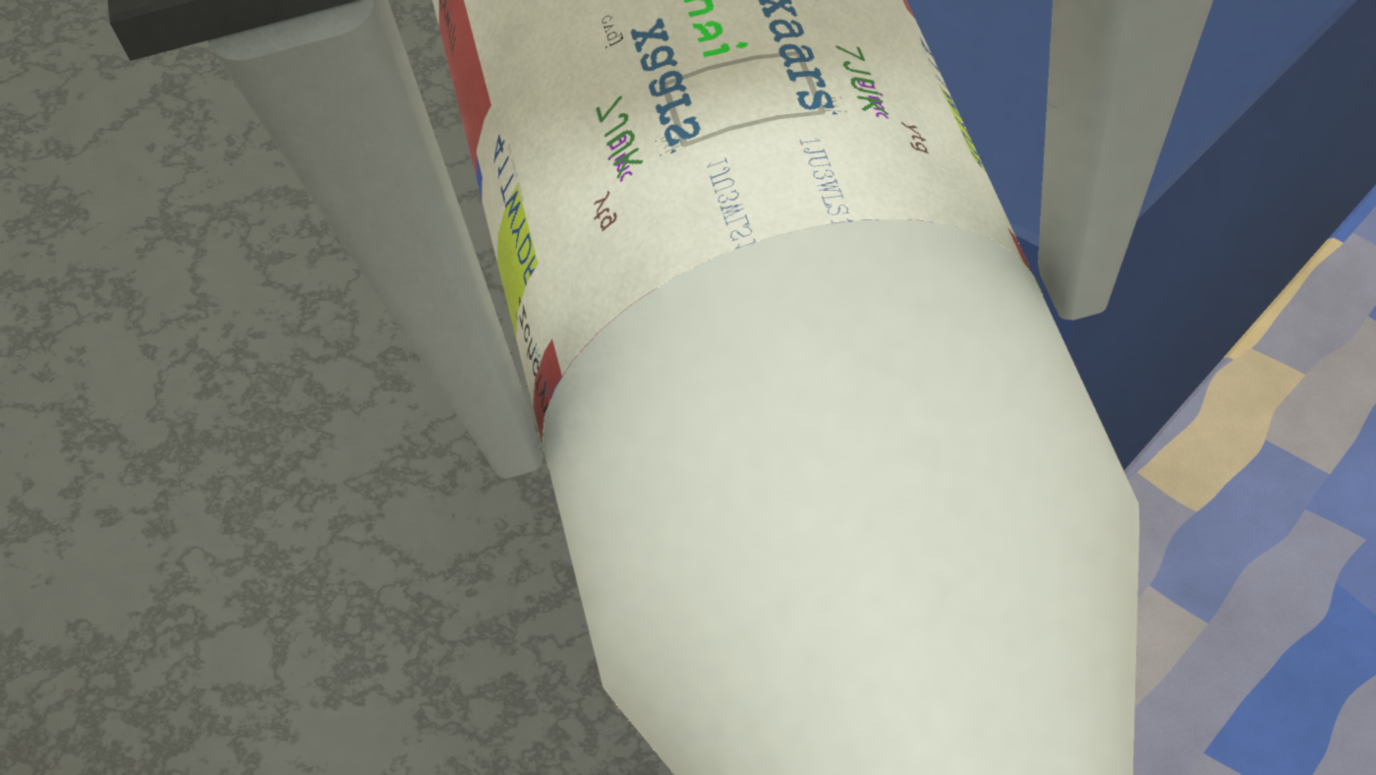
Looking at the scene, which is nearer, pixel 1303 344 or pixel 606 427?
pixel 606 427

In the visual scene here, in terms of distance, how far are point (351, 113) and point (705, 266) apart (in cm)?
6.5

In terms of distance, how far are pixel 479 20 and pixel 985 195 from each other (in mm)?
85

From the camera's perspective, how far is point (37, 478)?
178.3 cm

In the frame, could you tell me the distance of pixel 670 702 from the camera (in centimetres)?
22.1

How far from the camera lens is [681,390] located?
22.4 centimetres

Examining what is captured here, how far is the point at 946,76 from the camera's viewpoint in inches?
46.46

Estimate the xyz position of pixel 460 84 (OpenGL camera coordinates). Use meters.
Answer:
(-0.037, 0.049, -0.286)

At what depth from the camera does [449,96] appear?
2.21 m

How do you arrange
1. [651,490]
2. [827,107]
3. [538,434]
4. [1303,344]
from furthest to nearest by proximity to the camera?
[538,434] > [1303,344] > [827,107] > [651,490]

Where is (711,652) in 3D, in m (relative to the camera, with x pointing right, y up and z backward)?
(0.003, -0.032, -0.214)

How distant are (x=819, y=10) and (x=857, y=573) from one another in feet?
0.29

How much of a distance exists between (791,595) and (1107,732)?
0.137 ft

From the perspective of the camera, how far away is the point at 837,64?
0.25 metres

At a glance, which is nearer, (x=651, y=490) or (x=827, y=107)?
(x=651, y=490)

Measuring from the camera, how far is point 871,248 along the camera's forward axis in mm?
229

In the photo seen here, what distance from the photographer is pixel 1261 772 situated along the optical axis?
1.940 feet

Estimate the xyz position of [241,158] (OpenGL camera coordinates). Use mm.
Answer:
(-532, 272, -2121)

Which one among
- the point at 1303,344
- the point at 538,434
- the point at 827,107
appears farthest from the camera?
the point at 538,434

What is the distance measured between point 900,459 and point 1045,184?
2.11 inches

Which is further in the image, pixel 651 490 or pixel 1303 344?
pixel 1303 344

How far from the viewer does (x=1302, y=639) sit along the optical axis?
0.63m

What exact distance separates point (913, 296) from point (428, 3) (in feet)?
7.23
